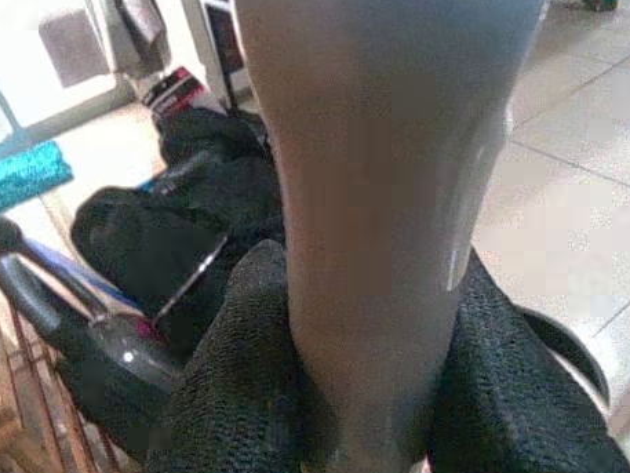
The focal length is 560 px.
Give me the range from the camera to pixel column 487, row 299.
7.3cm.
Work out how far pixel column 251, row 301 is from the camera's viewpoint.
7.4cm.
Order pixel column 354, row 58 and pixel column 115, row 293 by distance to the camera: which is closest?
Pixel column 354, row 58.
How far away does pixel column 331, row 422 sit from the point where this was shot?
6.8cm.
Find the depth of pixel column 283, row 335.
6.9cm.
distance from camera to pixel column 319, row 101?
6.3cm.
